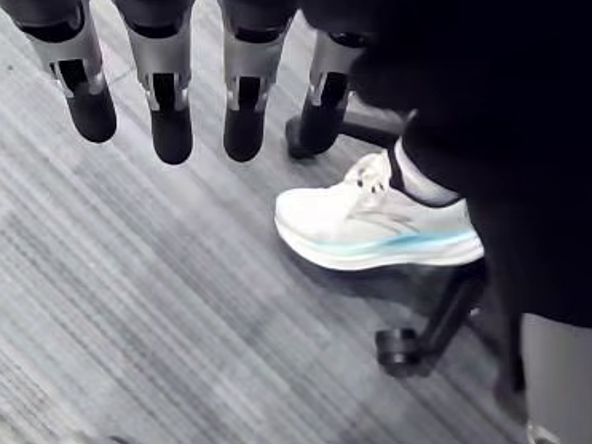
straight-line distance point 476,337 to point 141,337 (metres): 0.481
distance camera to point 476,337 (metres): 0.726
point 453,333 range from camera (metres): 0.674
point 208,396 depth estimate (metres): 0.581
point 334,111 camera distance (metres): 0.148
point 248,173 depth estimate (metres): 0.691
viewer distance to point 141,337 (metres): 0.577
point 453,333 → point 35,384 length (metres): 0.535
